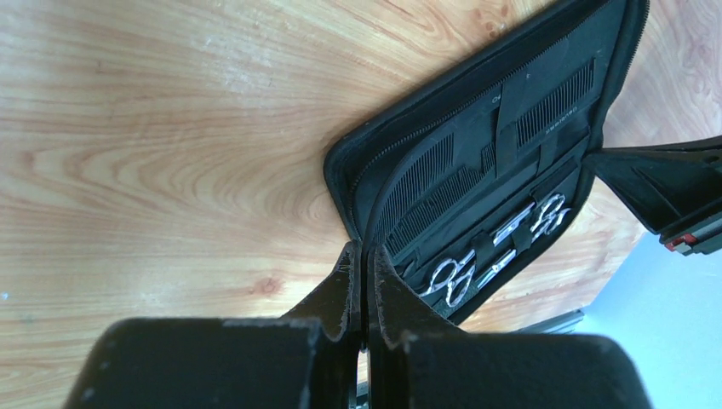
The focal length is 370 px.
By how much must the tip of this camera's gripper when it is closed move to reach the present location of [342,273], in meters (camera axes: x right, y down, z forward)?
(-0.006, 0.002, -0.043)

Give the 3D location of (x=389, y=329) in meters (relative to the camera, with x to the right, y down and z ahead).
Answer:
(0.004, 0.023, 0.069)

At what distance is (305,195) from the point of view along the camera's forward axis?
167 mm

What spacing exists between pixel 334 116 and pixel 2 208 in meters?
0.110

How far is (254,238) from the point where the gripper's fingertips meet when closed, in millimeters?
51

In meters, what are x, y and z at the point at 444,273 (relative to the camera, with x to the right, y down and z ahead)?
(0.054, 0.046, 0.261)

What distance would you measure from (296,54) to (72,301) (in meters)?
0.120

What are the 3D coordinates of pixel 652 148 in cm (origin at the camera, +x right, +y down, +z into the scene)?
(21.9, -4.5, 27.9)

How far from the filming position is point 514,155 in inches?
9.39

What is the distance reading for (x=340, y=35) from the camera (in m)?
0.135

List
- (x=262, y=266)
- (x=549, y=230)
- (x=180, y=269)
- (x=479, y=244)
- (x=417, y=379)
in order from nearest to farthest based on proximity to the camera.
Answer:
(x=417, y=379) → (x=180, y=269) → (x=262, y=266) → (x=479, y=244) → (x=549, y=230)

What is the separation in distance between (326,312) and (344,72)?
100 millimetres

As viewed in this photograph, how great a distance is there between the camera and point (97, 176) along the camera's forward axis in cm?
11.4

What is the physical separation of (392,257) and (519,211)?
12.8cm

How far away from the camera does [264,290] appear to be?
18.4 centimetres

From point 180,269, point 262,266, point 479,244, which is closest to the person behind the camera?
point 180,269

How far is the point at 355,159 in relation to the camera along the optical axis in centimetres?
16.7

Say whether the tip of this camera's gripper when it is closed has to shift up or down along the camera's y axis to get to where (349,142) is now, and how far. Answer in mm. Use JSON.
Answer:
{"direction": "up", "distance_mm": 46}

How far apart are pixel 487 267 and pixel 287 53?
23.7 centimetres

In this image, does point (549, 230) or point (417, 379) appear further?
point (549, 230)

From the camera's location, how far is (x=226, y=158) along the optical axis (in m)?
0.136

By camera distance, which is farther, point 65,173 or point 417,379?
point 65,173

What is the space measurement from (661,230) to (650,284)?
0.531 metres

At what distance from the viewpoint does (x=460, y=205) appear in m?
0.232

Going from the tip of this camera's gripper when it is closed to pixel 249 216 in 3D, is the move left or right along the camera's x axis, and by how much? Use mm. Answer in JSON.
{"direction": "left", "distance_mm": 48}

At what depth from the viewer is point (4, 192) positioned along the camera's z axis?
0.338ft

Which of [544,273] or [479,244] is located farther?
[544,273]
